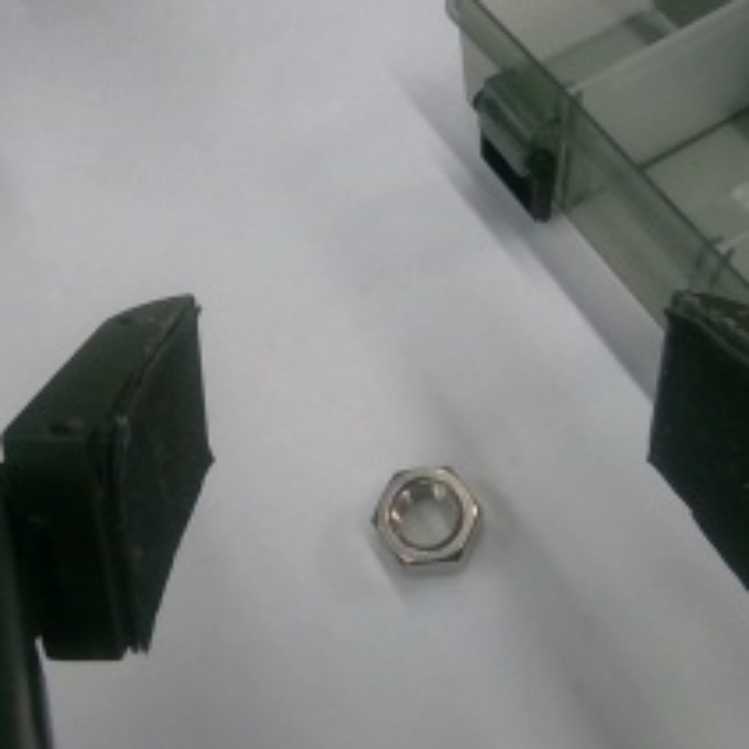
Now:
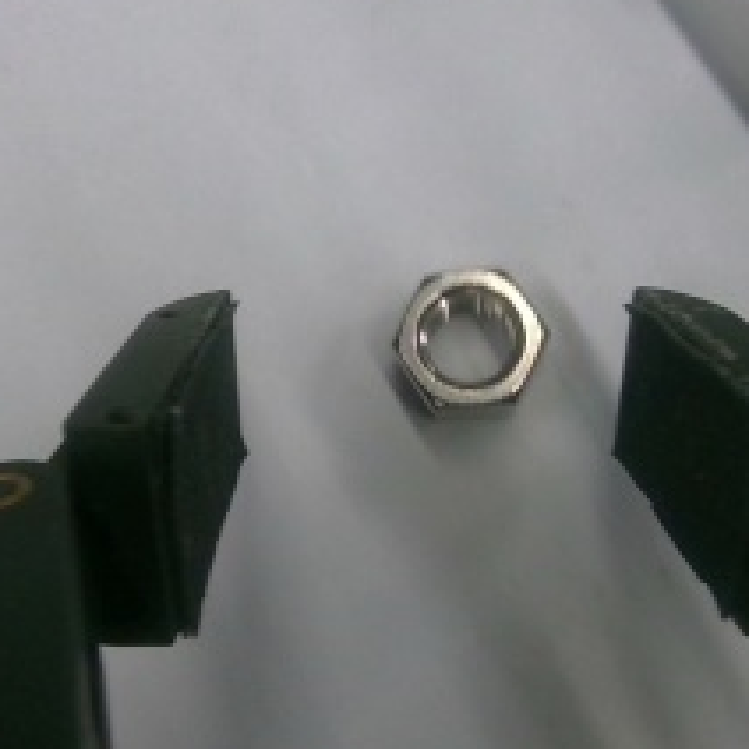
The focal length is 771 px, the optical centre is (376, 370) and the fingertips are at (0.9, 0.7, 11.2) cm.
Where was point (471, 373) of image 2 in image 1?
[429, 539]
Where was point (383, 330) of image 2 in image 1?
[366, 512]
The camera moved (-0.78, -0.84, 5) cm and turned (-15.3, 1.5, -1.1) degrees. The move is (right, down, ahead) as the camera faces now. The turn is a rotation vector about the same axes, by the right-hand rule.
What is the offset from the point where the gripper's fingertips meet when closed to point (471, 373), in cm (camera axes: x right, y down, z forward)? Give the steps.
Match in image 1: (429, 539)
Lens distortion: small
With the camera's turn undone = (429, 539) rotated by (15.3, -1.5, 1.1) degrees = (406, 331)
Disparity in x = 406 - 471 = -65 px
Pixels from centre = 406 - 376 = 30 px
Depth = (focal length * move right - pixels from centre * move ahead) / disparity = (771 * (-0.78) - 30 * 5) / (-65) = (-601.38 - 150) / (-65) = -751.38 / (-65) = 11.6 cm
Right of the camera = (x - centre x) * depth / focal length = (471 - 376) * 11.6 / 771 = 1.4 cm
Down from the camera = (y - centre y) * depth / focal length = (373 - 370) * 11.6 / 771 = 0.0 cm
From the fingertips = (right, down, depth) - fingertips = (1.4, 0.0, 11.6) - (0.9, 0.7, 11.2) = (0.5, -0.7, 0.4) cm
Between the fingers? maybe
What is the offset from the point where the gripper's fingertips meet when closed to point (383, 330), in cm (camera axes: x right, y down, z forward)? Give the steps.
Match in image 1: (366, 512)
Lens distortion: small
With the camera's turn undone = (366, 512) rotated by (15.3, -1.5, 1.1) degrees = (345, 304)
Disparity in x = 345 - 383 = -38 px
Pixels from centre = 345 - 376 = -31 px
Depth = (focal length * move right - pixels from centre * move ahead) / disparity = (771 * (-0.78) - (-31) * 5) / (-38) = (-601.38 - (-155)) / (-38) = -446.38 / (-38) = 11.7 cm
Right of the camera = (x - centre x) * depth / focal length = (383 - 376) * 11.7 / 771 = 0.1 cm
Down from the camera = (y - centre y) * depth / focal length = (330 - 370) * 11.7 / 771 = -0.6 cm
From the fingertips = (right, down, depth) - fingertips = (0.1, -0.6, 11.7) - (0.9, 0.7, 11.2) = (-0.8, -1.3, 0.5) cm
Between the fingers? maybe
